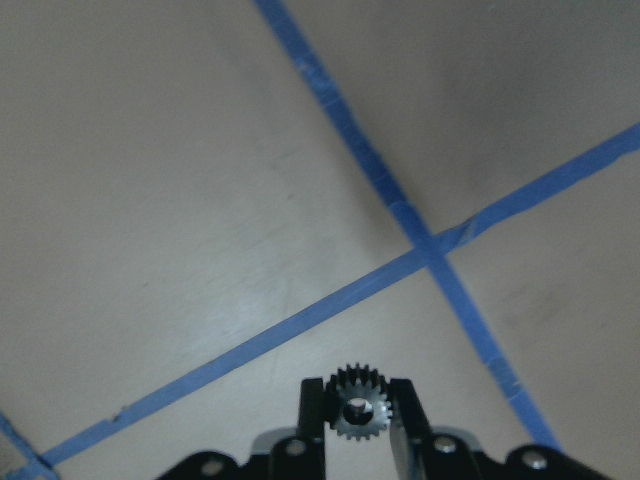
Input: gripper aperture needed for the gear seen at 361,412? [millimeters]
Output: ~17 mm
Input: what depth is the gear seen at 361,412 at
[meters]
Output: ~0.147 m
